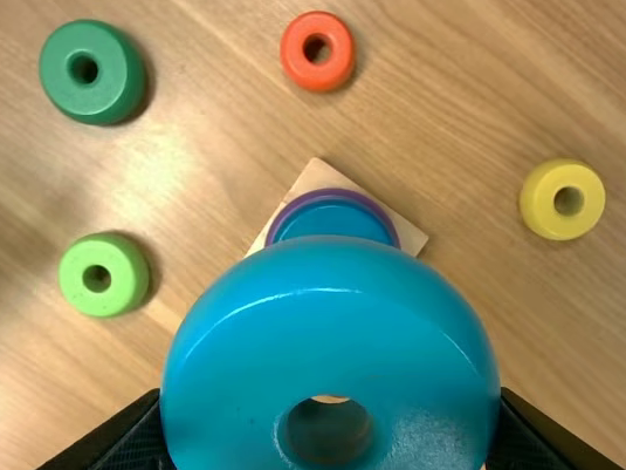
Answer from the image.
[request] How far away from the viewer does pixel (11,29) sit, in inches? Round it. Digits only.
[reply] 11
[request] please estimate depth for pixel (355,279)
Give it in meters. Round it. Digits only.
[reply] 0.07
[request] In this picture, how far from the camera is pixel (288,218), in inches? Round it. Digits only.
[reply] 9
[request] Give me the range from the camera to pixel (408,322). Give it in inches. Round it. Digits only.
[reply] 3
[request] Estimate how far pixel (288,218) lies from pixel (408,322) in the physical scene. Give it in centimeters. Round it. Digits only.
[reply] 17
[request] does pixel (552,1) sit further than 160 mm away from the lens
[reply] Yes.
